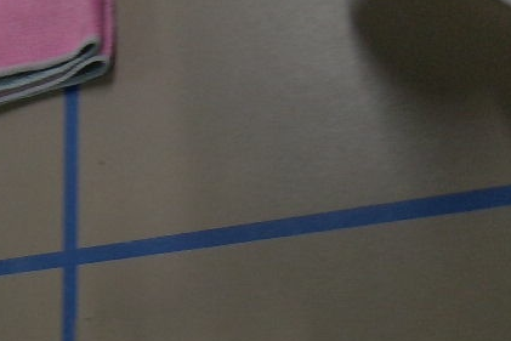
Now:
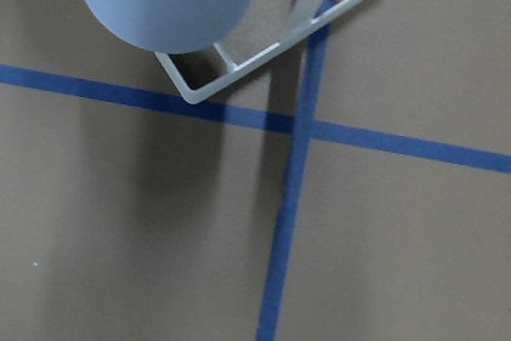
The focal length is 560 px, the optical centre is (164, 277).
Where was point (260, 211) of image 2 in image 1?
out of view
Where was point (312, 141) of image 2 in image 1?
out of view
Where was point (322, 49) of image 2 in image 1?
out of view
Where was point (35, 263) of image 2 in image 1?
out of view
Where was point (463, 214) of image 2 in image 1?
out of view
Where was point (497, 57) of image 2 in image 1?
out of view
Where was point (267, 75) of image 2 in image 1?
out of view
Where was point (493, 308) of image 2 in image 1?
out of view
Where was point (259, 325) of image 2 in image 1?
out of view
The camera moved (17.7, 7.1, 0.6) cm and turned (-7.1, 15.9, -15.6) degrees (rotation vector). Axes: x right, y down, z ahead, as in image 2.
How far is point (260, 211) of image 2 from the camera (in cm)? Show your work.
Match in image 1: out of view, so can't triangulate
Estimated depth ≈ 29.6 cm
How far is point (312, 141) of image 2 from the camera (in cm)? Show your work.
Match in image 1: out of view, so can't triangulate
Estimated depth ≈ 29.8 cm
